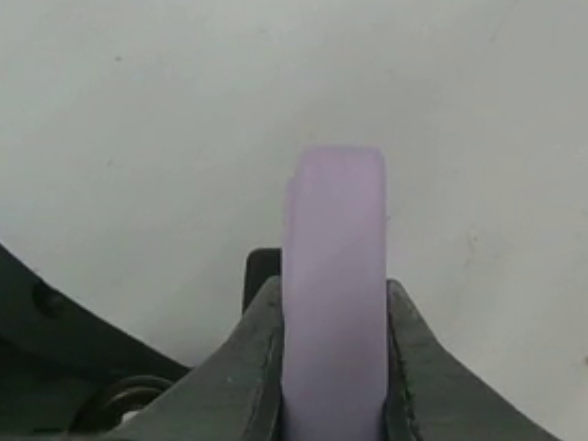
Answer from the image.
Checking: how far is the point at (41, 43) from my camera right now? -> 411 mm.
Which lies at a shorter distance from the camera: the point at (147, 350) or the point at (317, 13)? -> The point at (147, 350).
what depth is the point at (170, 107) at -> 395 mm.
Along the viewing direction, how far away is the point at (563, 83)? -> 393 mm.
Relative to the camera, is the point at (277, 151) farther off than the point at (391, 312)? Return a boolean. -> True
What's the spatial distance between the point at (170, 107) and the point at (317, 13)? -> 87 mm.
